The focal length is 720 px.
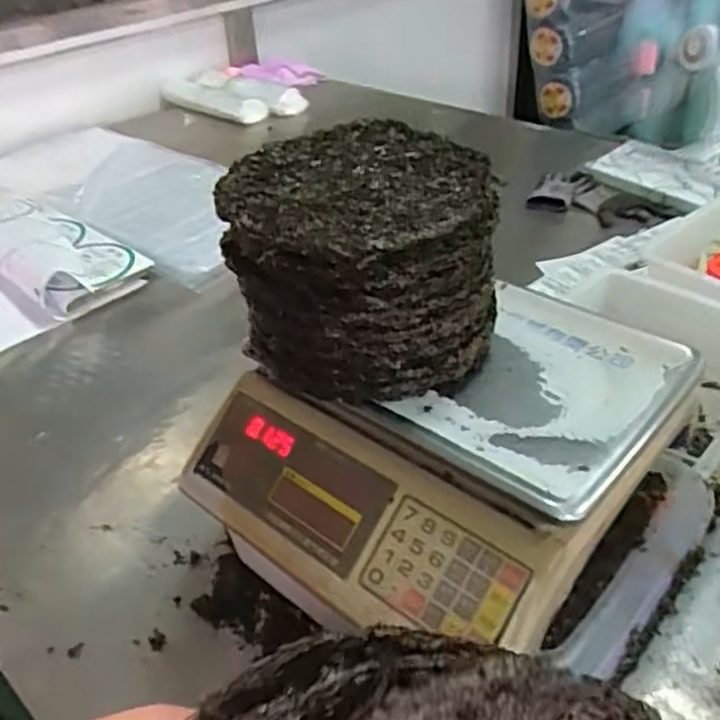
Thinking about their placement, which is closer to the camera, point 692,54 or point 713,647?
point 713,647

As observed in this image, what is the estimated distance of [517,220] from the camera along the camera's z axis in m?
1.510

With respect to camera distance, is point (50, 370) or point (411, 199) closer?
point (411, 199)

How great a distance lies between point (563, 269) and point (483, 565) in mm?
876

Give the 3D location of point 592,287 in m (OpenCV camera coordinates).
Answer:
(0.341, -0.106, 1.066)

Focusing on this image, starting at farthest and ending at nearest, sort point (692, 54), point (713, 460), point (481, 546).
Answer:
point (692, 54) → point (713, 460) → point (481, 546)

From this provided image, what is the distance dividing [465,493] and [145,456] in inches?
22.38

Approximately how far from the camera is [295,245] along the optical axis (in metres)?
0.499

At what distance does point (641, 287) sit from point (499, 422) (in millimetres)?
606

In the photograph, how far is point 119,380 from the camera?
107.3 centimetres

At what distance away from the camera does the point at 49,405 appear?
3.434ft

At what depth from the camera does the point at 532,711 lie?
269 millimetres

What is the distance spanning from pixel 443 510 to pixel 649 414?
17.4 cm

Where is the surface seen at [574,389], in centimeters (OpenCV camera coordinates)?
(17.0, 2.4, 57.4)

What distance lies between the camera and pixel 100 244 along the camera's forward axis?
1.324m

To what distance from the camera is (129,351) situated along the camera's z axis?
44.88 inches

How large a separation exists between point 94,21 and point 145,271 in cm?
113.2

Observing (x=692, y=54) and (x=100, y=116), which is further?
(x=100, y=116)

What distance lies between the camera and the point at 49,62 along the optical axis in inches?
74.76

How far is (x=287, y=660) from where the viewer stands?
27.3cm

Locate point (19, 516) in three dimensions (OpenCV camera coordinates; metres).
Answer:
(-0.416, 0.191, 0.886)

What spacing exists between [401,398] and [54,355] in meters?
0.752

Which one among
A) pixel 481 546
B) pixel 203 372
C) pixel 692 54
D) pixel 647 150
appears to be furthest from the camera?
pixel 647 150
